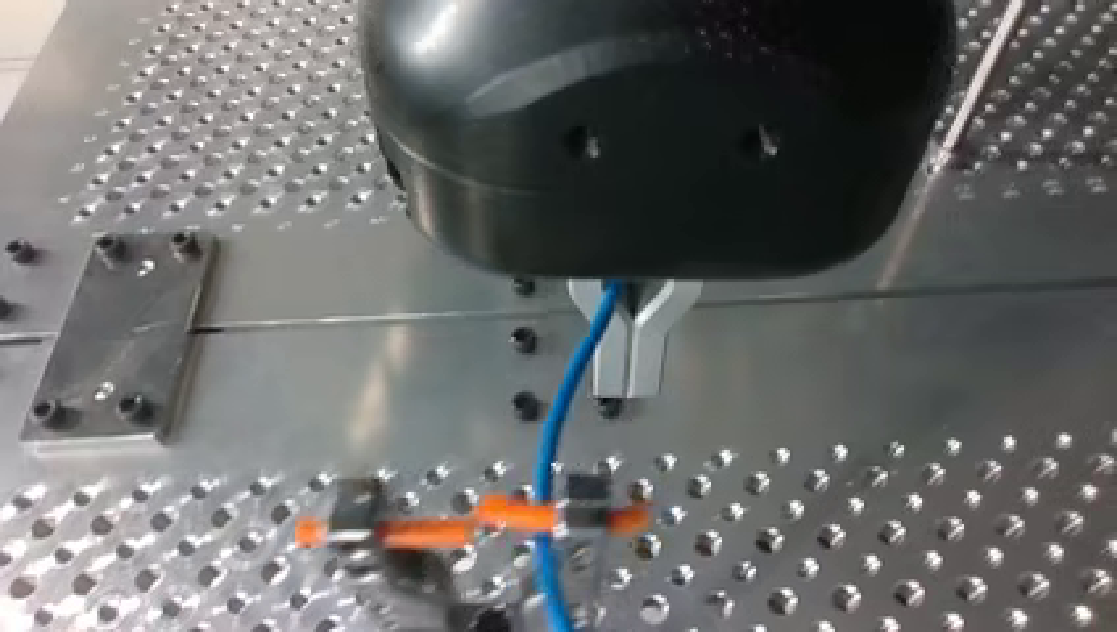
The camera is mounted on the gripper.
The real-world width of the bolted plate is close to 54 mm.
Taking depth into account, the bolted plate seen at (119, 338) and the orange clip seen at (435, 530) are 266 mm apart.
